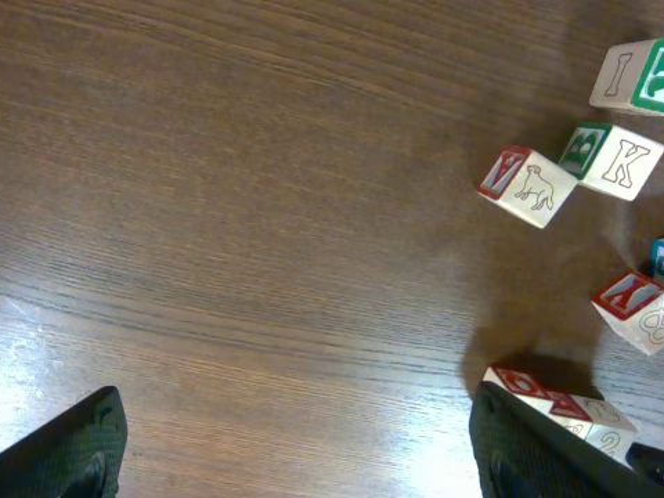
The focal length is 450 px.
> Which direction, right or left, do you sweep the butterfly block at (639, 309) to get it closer to the gripper, as the camera sees it?
left
> Which of the butterfly block at (639, 309) or the red-printed end block at (513, 157) survives longer if the picture is cropped upward from its bottom?
the red-printed end block
> If the photo were a map with north at the top, would the butterfly block at (639, 309) be south of the pale wooden block at (529, 186)?
yes
> Which direction, as seen by the camera, would carry the pale wooden block at (529, 186) away from the butterfly block at (639, 309) rather than toward it: left or right?
left
> If this photo were printed and then turned round through a half circle, which side would the pale wooden block at (529, 186) be on, right or left?
left
> From the camera's view, which way, right or left, would the gripper need to slide to meet the red-printed end block at (513, 157)?
right
